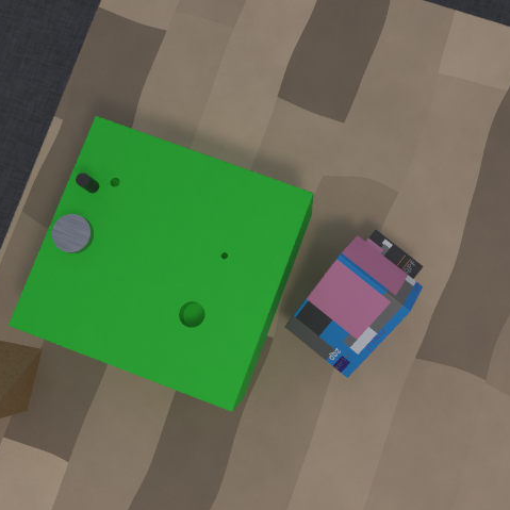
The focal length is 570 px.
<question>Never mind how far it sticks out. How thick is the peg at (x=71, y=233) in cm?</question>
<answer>3</answer>
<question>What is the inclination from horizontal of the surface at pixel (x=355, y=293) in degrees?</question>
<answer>38</answer>
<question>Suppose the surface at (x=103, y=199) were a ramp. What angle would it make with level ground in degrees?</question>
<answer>0</answer>
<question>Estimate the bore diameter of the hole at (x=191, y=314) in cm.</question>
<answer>2</answer>
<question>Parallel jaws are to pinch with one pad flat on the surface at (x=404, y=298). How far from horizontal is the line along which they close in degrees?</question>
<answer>39</answer>
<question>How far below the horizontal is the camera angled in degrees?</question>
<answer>81</answer>
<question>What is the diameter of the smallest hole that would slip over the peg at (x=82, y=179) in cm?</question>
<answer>1</answer>
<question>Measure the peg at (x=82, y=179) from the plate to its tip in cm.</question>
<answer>2</answer>
